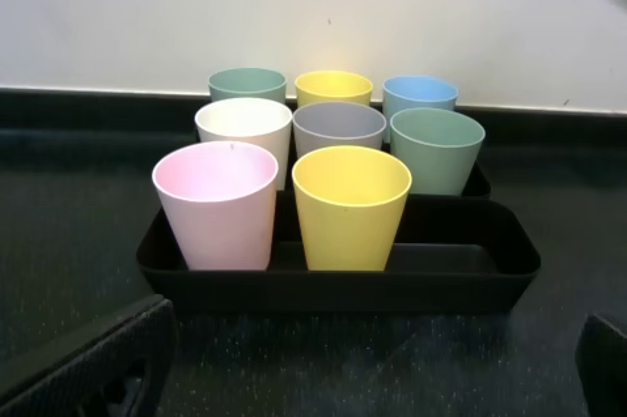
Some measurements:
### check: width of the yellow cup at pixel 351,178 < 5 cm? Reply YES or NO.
NO

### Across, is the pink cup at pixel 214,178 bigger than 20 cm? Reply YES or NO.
NO

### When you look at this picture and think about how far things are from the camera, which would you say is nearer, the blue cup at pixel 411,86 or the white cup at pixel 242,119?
The white cup

